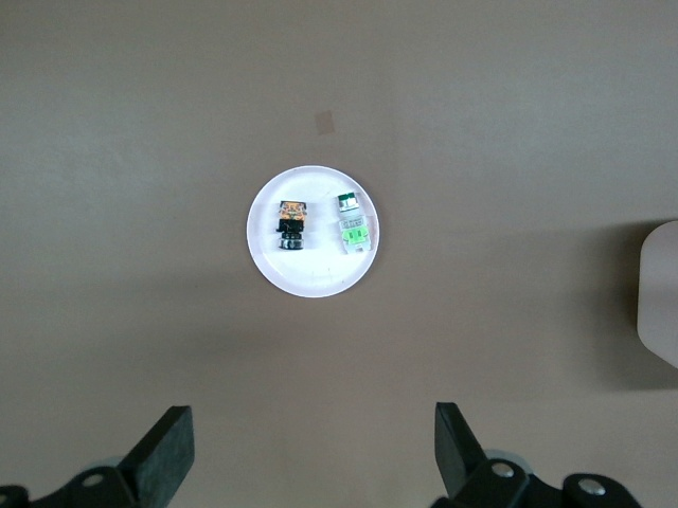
The real width of the white plate at x=319, y=270 is roughly 18.6 centimetres.
The depth of the white plate at x=319, y=270 is 59.8 centimetres.
